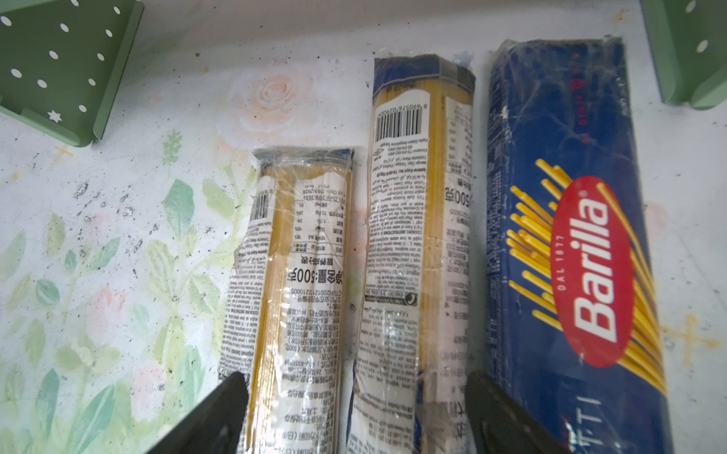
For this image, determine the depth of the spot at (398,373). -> 132 mm
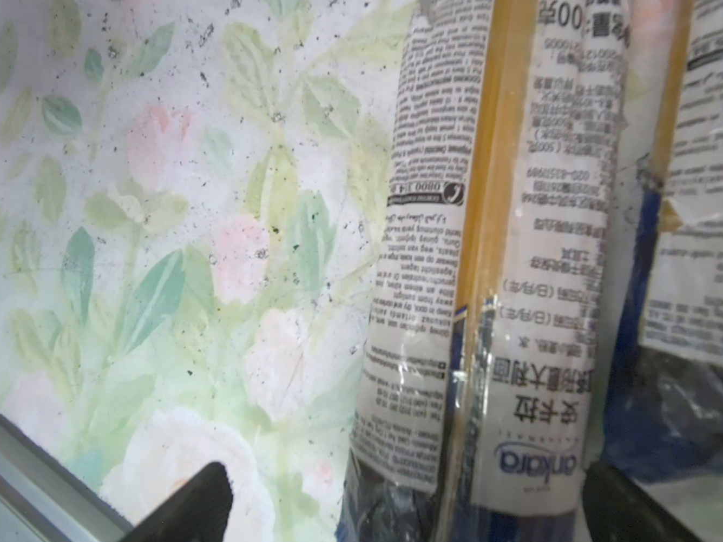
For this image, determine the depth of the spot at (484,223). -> 111 mm
